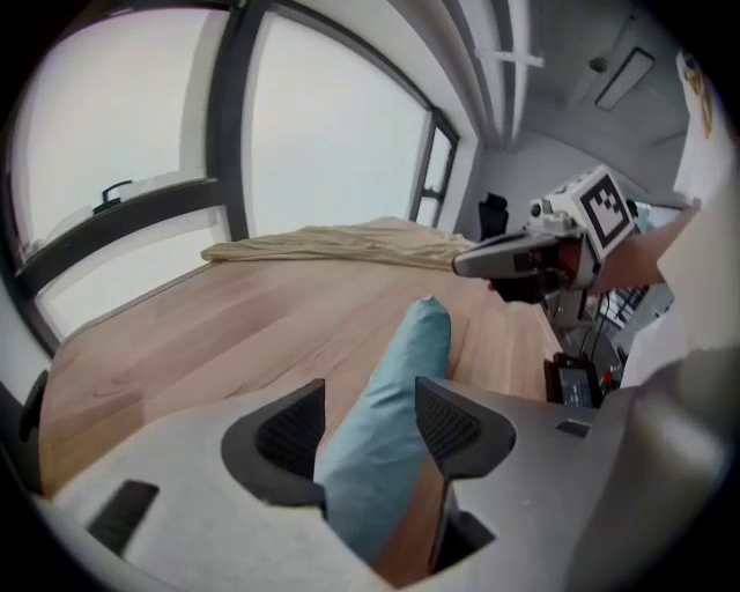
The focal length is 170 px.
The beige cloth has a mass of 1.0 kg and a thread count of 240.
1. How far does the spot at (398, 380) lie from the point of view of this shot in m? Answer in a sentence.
From where the picture was taken, the spot at (398, 380) is about 0.127 m away.
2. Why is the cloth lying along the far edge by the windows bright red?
The cloth by the windows is not red; it is beige.
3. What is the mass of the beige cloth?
1.0 kg
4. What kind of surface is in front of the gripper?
It is a wooden tabletop beside large windows.
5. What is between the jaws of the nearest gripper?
A long, light blue object that looks like rolled or folded fabric is between the jaws.
